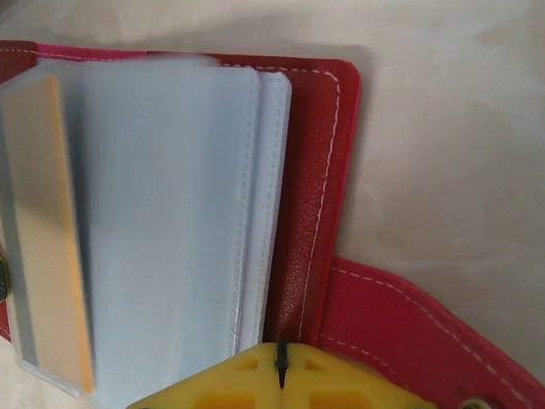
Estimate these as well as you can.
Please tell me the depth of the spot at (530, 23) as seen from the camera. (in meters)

It's roughly 0.070 meters from the lens.

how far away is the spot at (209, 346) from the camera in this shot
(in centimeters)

Roughly 9.7 centimeters.

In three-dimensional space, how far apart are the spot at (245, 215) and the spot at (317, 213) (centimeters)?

Approximately 1.5 centimeters.

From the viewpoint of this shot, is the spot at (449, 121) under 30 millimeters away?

no

